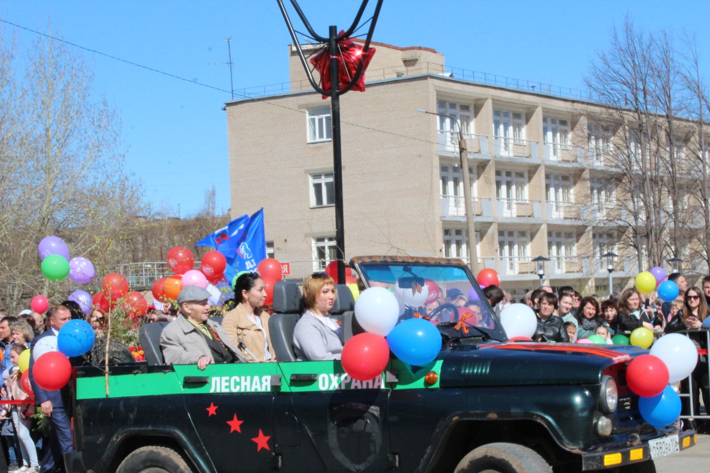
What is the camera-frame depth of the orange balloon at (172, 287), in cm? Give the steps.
Opposite edges: (174, 274), (174, 301)
Physical size parallel to the image plane ~ 31.8 cm
Size in pixels = 301 - 274 = 27 px
Focal length ~ 1010 px
Distance from the camera = focal length * physical size / size in pixels = 1010 * 31.8 / 27 = 1189.6 cm
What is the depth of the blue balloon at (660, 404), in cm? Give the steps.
Opposite edges: (642, 416), (680, 399)
Physical size parallel to the image plane ~ 28.9 cm
Size in pixels = sqrt((680 - 642)**2 + (416 - 399)**2) = 42 px
Distance from the camera = focal length * physical size / size in pixels = 1010 * 28.9 / 42 = 695.0 cm
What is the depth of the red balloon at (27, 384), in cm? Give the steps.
Opposite edges: (26, 370), (33, 400)
Physical size parallel to the image plane ~ 37.9 cm
Size in pixels = sqrt((33 - 26)**2 + (400 - 370)**2) = 31 px
Distance from the camera = focal length * physical size / size in pixels = 1010 * 37.9 / 31 = 1234.8 cm
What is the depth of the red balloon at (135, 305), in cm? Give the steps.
Opposite edges: (135, 291), (135, 317)
Physical size parallel to the image plane ~ 30.1 cm
Size in pixels = 317 - 291 = 26 px
Distance from the camera = focal length * physical size / size in pixels = 1010 * 30.1 / 26 = 1169.3 cm
